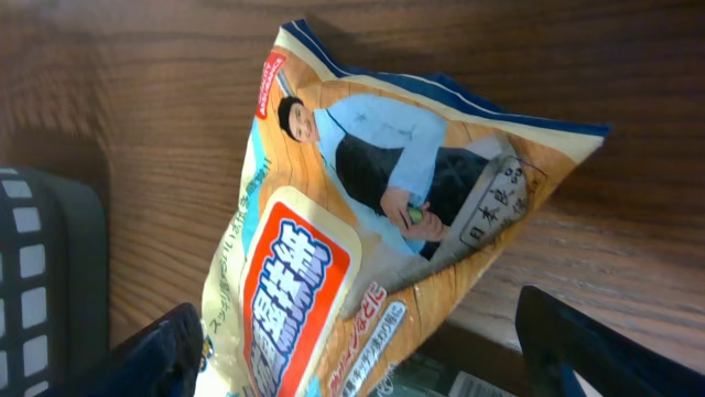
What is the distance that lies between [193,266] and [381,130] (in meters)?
0.183

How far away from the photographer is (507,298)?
5.36 inches

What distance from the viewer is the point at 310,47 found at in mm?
150

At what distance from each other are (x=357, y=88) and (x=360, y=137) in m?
0.019

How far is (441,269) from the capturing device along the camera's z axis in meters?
0.102

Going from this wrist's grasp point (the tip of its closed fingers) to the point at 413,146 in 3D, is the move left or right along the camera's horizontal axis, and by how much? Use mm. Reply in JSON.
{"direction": "right", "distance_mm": 19}

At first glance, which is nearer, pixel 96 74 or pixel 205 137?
pixel 205 137

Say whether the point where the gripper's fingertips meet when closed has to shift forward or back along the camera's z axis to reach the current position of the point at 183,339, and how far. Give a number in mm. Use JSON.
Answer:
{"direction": "back", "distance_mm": 17}

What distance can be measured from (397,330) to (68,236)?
0.910ft

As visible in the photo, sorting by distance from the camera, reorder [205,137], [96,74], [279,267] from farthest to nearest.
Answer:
[96,74] > [205,137] > [279,267]

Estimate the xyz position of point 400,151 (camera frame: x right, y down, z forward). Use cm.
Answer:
(1.5, -1.4, 10.8)

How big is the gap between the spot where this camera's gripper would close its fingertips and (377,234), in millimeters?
30

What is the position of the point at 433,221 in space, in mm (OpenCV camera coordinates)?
(24, 7, 101)

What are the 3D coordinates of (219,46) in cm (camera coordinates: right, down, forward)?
(-7.7, -8.9, 21.0)

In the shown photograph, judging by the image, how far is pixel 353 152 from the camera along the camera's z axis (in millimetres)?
116

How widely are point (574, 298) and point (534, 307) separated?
0.193 ft

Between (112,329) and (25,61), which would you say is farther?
(25,61)

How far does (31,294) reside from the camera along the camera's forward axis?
24.7 cm

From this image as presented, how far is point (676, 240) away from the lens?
10.9cm

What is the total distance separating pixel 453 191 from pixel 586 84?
0.066m

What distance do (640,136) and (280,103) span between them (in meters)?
0.123

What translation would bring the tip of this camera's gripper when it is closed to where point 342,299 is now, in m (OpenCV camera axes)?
(-0.002, -0.002, 0.022)

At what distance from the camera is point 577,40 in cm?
11.9

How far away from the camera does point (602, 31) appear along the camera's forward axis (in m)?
0.116

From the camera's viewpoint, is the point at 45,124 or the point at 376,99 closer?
the point at 376,99

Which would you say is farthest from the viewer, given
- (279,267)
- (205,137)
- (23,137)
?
(23,137)

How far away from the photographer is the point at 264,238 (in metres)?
0.141
